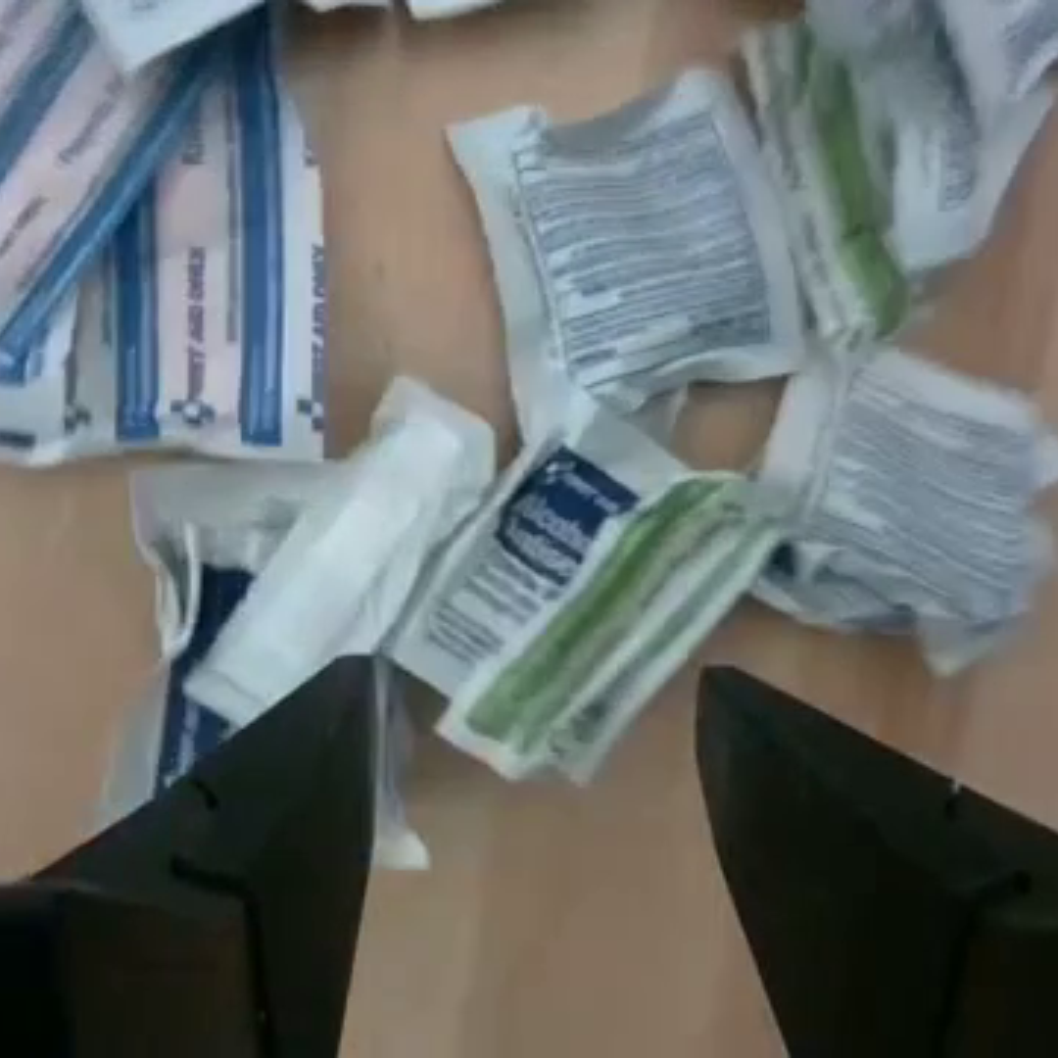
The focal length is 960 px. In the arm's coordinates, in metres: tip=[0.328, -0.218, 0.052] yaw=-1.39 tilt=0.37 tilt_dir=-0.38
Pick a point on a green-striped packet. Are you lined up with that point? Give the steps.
Green-striped packet: pixel (586, 589)
Spot straight below the gripper: (489, 662)
Gap right in the image ≈ 0.015 m
Gap up in the image ≈ 0.010 m
Image right, in the arm's axes = (cos(yaw), sin(yaw)) = (cos(-1.39), sin(-1.39)) = (0.180, -0.984)
Image up, in the arm's axes = (-sin(yaw), cos(yaw)) = (0.984, 0.180)
Move = gap right · image right + gap up · image up = 0.015 · (0.180, -0.984) + 0.010 · (0.984, 0.180) = (0.013, -0.013) m
Goal = tip + move = (0.328, -0.218) + (0.013, -0.013) = (0.341, -0.231) m
Distance to move = √(0.013² + (-0.013)²) = 0.018 m
Lined up (within 0.02 m)? 0.018 < 0.02, so yes
